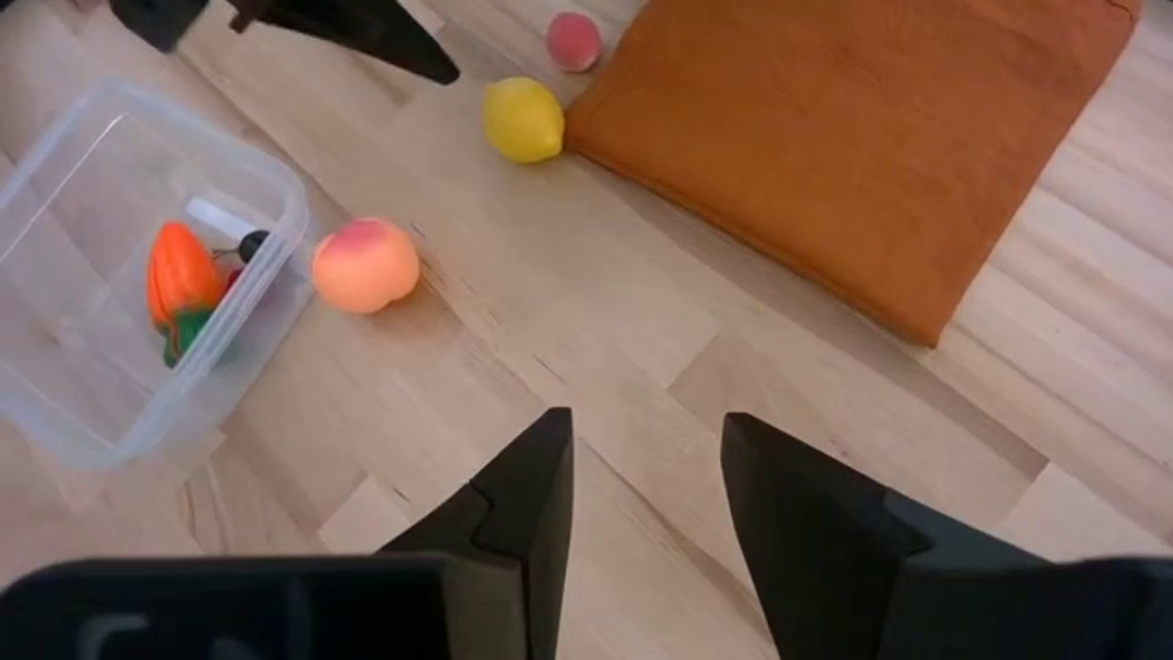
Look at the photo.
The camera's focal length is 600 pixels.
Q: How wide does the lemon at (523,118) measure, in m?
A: ~0.044 m
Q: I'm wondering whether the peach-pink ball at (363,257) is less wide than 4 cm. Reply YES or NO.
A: NO
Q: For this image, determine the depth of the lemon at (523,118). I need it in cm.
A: ~32.0 cm
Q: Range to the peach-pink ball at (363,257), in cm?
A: ~30.2 cm
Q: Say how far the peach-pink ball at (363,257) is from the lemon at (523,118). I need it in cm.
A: ~11.2 cm
